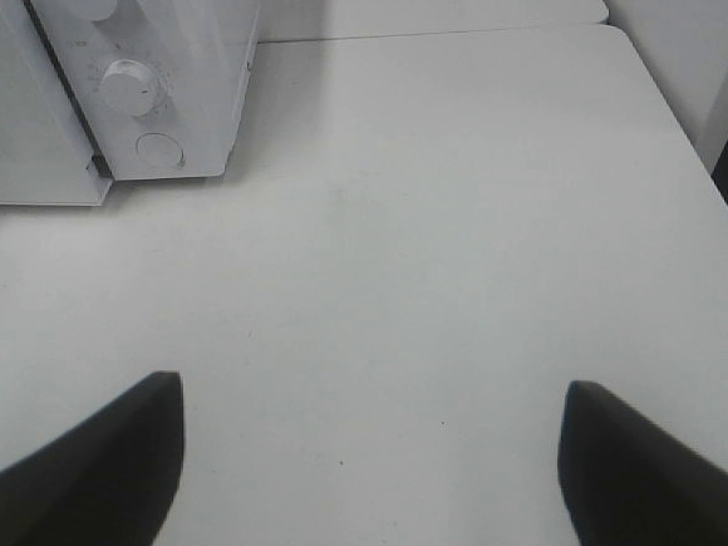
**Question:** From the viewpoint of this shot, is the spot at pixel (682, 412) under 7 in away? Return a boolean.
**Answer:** false

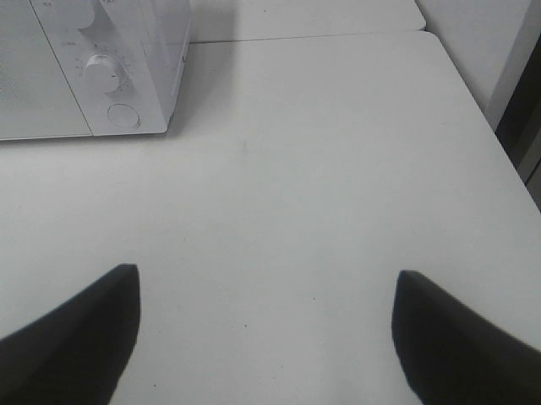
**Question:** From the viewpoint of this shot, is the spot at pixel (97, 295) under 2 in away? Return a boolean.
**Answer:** false

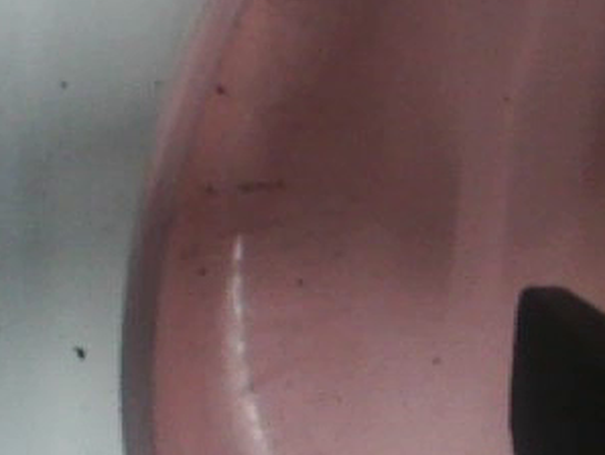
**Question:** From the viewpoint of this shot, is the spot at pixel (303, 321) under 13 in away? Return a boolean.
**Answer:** true

